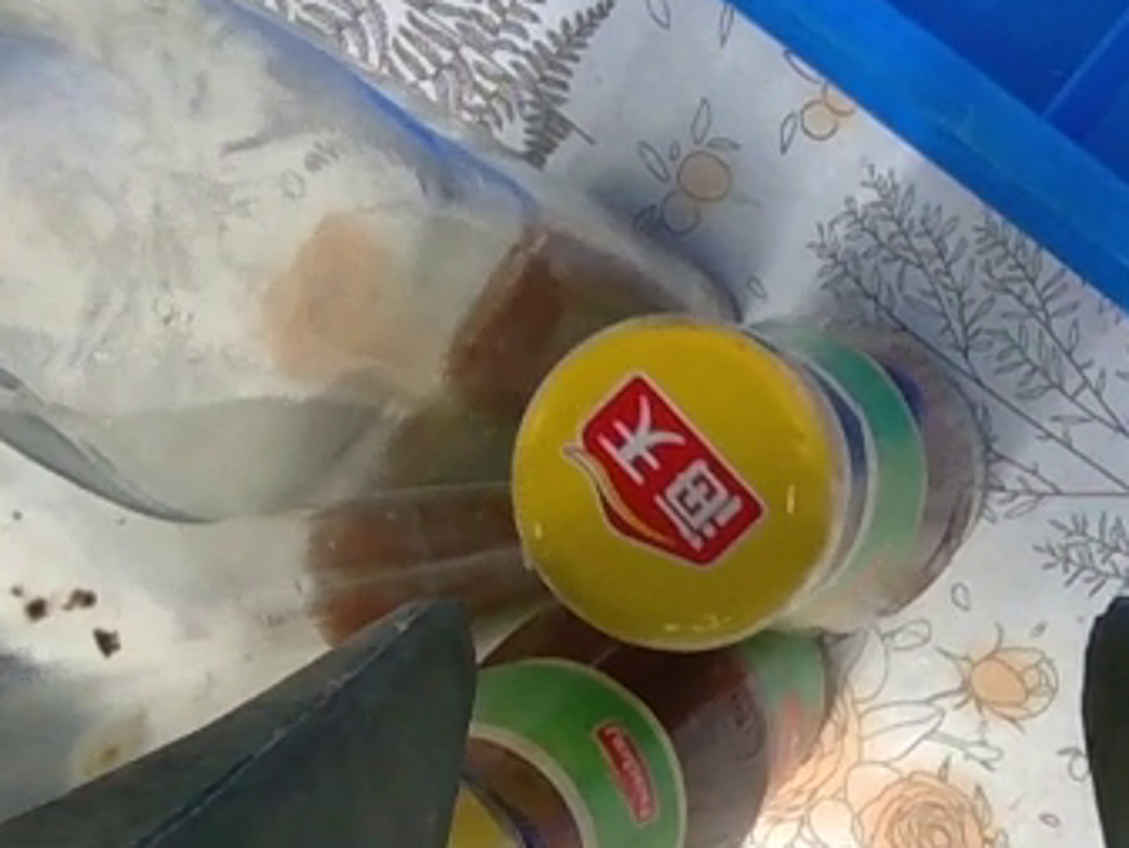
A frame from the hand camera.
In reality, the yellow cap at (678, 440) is 3.3 centimeters wide.
